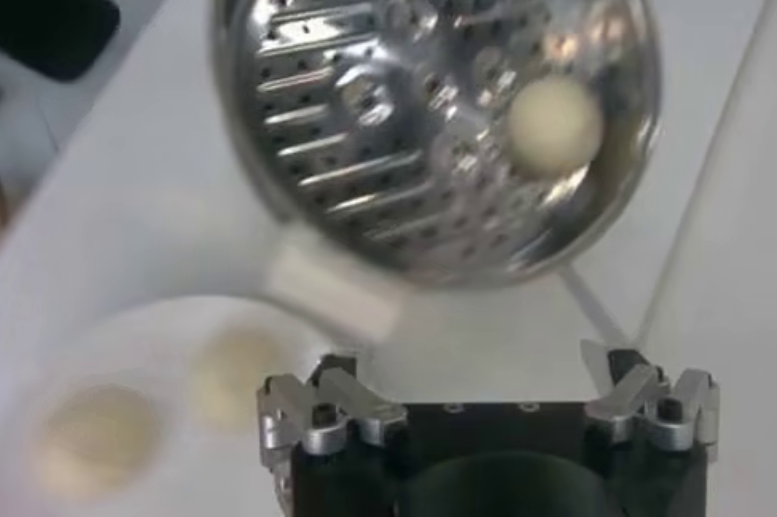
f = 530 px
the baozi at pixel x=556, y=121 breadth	0.068 metres
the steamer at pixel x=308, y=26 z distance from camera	0.361 metres
